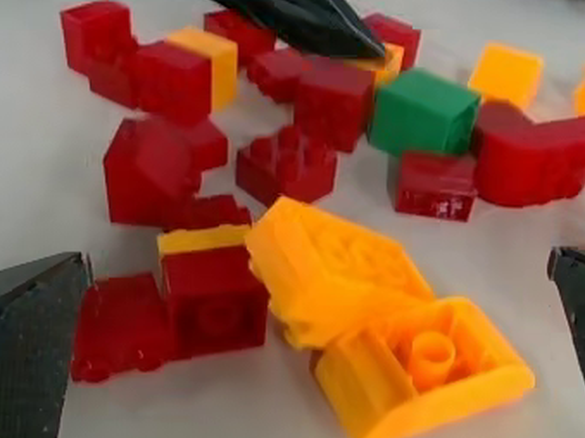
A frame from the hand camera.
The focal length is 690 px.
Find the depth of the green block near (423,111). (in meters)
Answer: 0.298 m
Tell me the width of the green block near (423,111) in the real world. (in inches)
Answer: 1.7 in
